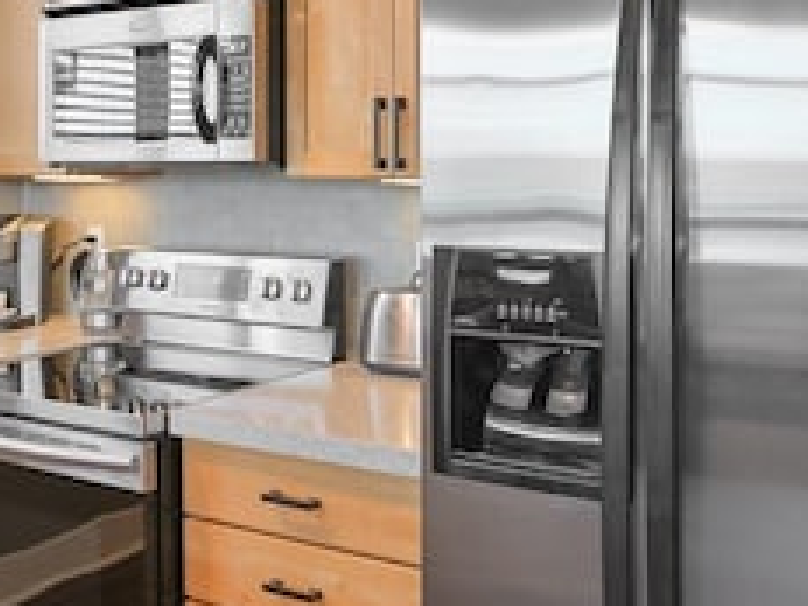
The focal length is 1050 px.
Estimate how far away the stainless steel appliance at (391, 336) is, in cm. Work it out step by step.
Edges: (391, 285), (391, 374)
True size ≈ 20.7 cm
Size in pixels = 374 - 285 = 89 px
Distance = focal length × true size / size in pixels = 1050 × 20.7 / 89 = 244.2 cm
